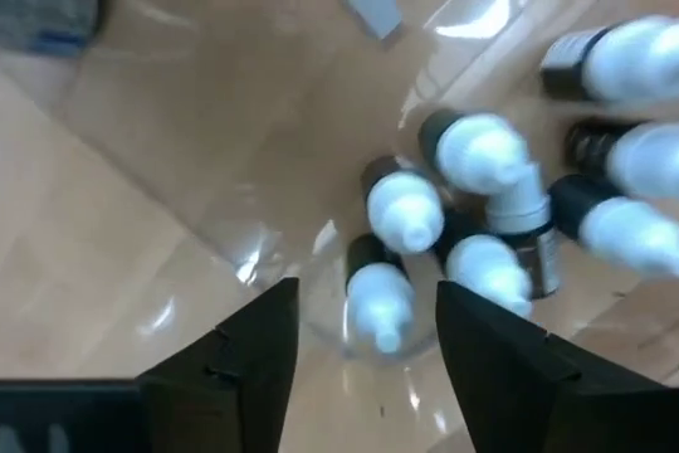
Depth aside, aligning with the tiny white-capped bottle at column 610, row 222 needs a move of 5.9cm to the right and 2.2cm up.
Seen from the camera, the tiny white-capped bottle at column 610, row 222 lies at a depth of 10.3cm.
